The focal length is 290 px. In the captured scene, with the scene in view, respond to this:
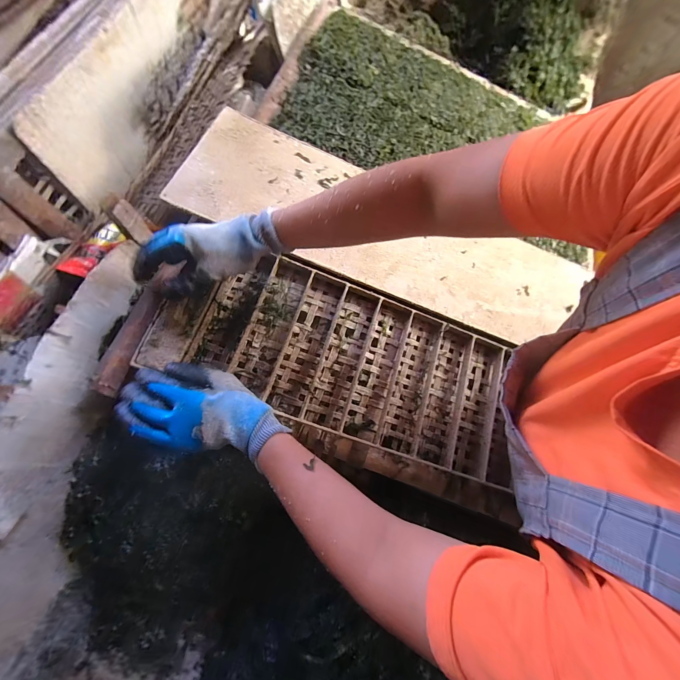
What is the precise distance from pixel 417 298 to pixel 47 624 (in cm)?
78.1

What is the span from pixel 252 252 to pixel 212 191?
201 millimetres

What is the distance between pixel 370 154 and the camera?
57.1cm

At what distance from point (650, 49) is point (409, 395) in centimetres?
164.0

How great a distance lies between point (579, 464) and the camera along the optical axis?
0.706 feet

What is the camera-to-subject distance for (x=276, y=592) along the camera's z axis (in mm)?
413

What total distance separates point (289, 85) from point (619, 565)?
82.6 centimetres

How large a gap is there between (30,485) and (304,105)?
2.533 feet

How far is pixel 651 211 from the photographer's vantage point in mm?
170

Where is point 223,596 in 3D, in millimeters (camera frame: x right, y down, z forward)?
(-184, 404, 451)

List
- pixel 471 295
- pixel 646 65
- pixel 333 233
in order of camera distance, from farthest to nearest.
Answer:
pixel 646 65, pixel 471 295, pixel 333 233

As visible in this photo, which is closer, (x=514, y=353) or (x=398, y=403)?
(x=514, y=353)

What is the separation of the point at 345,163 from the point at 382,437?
50.5cm

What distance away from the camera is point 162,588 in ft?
1.431

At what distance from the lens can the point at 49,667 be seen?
435 millimetres

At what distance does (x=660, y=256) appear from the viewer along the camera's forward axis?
0.178 meters

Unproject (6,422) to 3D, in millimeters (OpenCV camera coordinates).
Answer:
(-398, 98, 342)

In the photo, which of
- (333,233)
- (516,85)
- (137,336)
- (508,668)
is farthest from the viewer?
(516,85)

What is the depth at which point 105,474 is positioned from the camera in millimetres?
421

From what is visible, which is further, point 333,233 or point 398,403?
point 398,403

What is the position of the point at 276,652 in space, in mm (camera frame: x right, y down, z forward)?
(-84, 414, 378)

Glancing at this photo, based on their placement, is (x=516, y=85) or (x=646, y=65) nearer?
(x=516, y=85)

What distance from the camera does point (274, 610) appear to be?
1.335 ft
